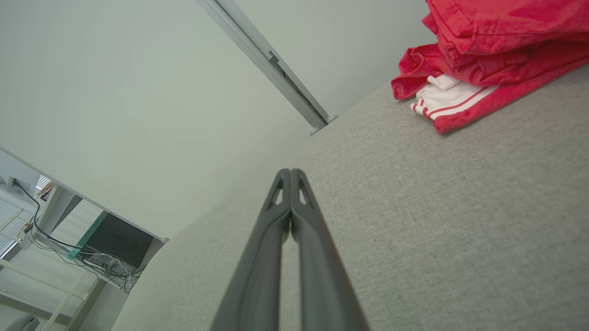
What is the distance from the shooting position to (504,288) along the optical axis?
123 millimetres

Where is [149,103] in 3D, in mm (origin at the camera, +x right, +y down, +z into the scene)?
(-449, -182, 698)

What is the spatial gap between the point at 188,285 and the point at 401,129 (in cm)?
39.5

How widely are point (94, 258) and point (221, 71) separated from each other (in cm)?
198.8

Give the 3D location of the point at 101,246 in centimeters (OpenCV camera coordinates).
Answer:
(-153.4, 68.5, 174.7)

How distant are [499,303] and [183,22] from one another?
0.738m

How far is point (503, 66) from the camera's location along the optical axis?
18.7cm

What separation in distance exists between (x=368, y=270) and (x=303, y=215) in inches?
5.62

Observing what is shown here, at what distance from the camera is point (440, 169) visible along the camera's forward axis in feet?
0.640

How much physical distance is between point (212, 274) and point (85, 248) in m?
1.949

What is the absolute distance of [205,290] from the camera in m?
0.315

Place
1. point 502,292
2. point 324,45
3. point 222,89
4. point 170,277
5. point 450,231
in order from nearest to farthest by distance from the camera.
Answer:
point 502,292, point 450,231, point 170,277, point 324,45, point 222,89

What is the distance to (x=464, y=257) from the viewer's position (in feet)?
0.476

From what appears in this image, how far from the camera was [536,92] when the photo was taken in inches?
7.13

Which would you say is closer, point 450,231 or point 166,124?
point 450,231

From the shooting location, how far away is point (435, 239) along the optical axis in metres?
0.163

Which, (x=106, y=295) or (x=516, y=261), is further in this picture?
(x=106, y=295)

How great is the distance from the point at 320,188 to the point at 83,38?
2.539ft

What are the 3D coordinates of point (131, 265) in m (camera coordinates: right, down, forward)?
(-1.385, 0.894, 1.883)

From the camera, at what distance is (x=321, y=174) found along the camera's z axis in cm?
30.8

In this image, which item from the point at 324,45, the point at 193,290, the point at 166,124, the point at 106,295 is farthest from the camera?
the point at 106,295

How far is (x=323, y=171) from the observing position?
0.312 metres
